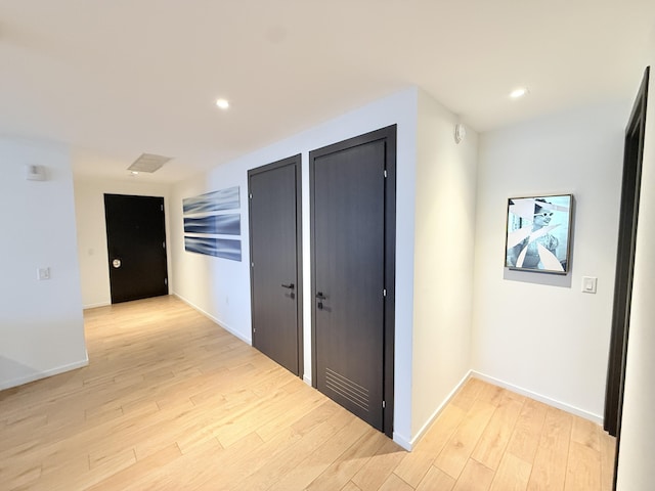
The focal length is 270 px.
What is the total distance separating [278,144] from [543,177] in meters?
2.35

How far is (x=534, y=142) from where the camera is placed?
2.18 metres

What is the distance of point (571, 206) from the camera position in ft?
6.64

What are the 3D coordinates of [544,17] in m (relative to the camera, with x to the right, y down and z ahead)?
(0.90, -0.94, 1.11)

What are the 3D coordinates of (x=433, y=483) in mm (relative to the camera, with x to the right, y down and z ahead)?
(616, 1384, 1565)

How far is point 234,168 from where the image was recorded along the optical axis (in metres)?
3.45

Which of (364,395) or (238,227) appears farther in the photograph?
(238,227)

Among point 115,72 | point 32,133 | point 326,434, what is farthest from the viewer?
point 32,133

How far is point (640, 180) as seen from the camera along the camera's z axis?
1470 millimetres

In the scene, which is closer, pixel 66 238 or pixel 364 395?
pixel 364 395

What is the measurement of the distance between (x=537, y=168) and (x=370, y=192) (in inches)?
57.2

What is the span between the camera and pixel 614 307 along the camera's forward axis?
1.89 meters

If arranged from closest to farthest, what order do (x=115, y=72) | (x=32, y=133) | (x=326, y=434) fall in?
(x=115, y=72)
(x=326, y=434)
(x=32, y=133)

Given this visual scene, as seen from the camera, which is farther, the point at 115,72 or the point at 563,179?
the point at 563,179

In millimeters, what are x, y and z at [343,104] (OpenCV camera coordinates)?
(112, -994, 1900)

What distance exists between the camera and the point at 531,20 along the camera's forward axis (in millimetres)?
1127

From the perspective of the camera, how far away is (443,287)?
2.06 meters

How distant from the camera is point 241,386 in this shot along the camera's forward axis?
99.7 inches

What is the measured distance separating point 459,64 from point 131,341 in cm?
449

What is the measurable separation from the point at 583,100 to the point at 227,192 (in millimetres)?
3565

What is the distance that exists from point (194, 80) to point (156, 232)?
486 cm

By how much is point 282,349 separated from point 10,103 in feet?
9.40

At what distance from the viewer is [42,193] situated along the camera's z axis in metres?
2.68
